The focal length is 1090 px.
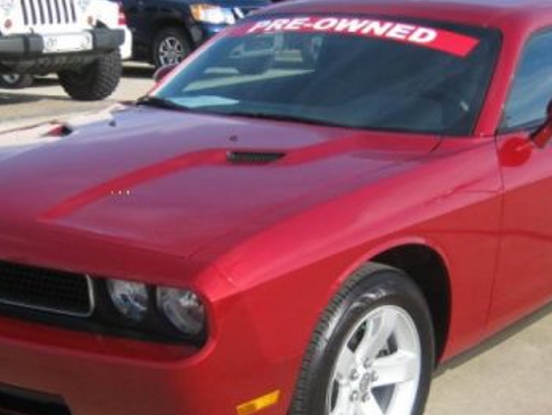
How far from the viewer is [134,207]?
10.6 ft

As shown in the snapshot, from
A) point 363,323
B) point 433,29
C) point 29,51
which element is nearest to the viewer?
point 363,323

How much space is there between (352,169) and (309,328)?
2.23ft

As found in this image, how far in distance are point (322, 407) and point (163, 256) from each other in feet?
2.25

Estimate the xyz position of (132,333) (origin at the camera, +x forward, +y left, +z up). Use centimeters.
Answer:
(295, 39, -34)

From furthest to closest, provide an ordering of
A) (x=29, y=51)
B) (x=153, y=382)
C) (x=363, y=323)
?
(x=29, y=51)
(x=363, y=323)
(x=153, y=382)

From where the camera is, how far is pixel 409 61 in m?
4.29

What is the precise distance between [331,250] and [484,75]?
4.52 ft

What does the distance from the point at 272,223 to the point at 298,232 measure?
0.08 m

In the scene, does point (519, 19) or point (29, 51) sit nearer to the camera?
point (519, 19)

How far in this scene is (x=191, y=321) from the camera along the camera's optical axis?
293cm

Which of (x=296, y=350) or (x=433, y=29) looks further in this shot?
(x=433, y=29)

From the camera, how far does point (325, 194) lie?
10.8 feet

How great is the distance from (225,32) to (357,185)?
189 centimetres

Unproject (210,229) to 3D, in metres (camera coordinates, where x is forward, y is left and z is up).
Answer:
(3.03, 0.18, -0.06)

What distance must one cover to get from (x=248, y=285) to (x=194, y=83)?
82.5 inches

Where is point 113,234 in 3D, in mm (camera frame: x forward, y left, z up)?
(3037, 450, -76)

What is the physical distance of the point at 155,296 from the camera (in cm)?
293

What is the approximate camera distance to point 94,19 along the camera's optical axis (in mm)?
12318

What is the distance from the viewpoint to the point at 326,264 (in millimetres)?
3122

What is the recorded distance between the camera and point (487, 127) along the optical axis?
401 cm

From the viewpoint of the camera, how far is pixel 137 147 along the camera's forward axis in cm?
380
